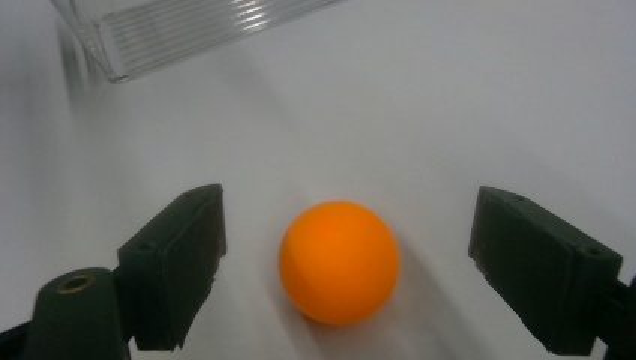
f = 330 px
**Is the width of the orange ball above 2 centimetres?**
Yes

